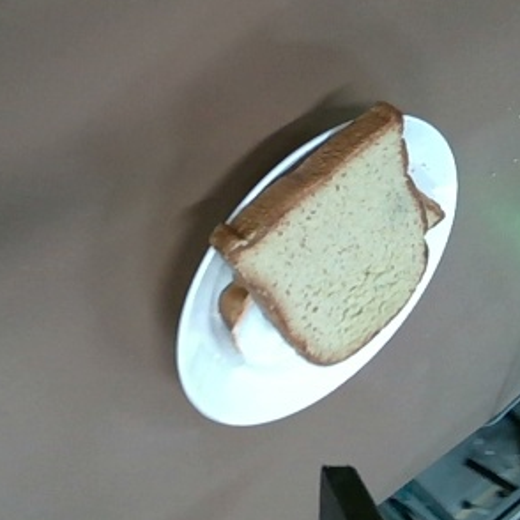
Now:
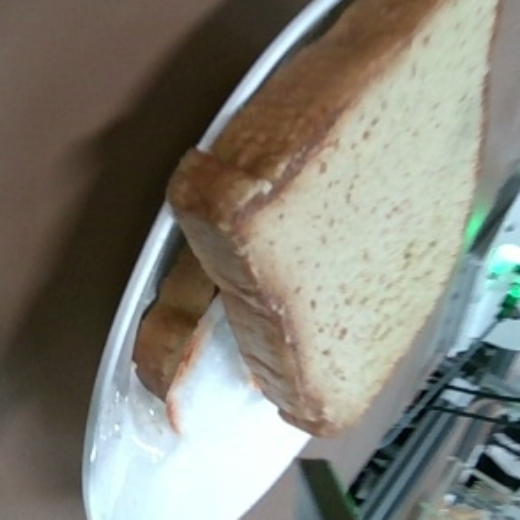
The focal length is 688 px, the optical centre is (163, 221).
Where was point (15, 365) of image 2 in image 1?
[153, 304]
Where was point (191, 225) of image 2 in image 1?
[219, 254]
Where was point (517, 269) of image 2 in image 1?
out of view
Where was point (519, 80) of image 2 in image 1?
out of view
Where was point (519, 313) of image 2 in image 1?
out of view
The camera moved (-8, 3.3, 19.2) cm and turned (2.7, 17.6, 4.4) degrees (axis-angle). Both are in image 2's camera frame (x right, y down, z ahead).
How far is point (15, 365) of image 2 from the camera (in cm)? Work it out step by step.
Match in image 1: (153, 304)
Lens distortion: small
Without the rotation = (153, 304) rotated by (-2.7, -17.6, -4.4) degrees = (-59, 352)
Disparity in x = -59 - 15 = -74 px
Pixels from centre = -59 - 163 = -222 px
Depth = (focal length * move right - pixels from centre * move ahead) / disparity = (688 * (-8) - (-222) * 19.2) / (-74) = (-5504 - (-4262.4)) / (-74) = -1241.6 / (-74) = 16.8 cm
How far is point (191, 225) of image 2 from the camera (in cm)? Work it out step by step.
Match in image 1: (219, 254)
Lens distortion: small
Without the rotation = (219, 254) rotated by (-2.7, -17.6, -4.4) degrees = (9, 292)
Disparity in x = 9 - 191 = -182 px
Pixels from centre = 9 - 163 = -154 px
Depth = (focal length * move right - pixels from centre * move ahead) / disparity = (688 * (-8) - (-154) * 19.2) / (-182) = (-5504 - (-2956.8)) / (-182) = -2547.2 / (-182) = 14.0 cm
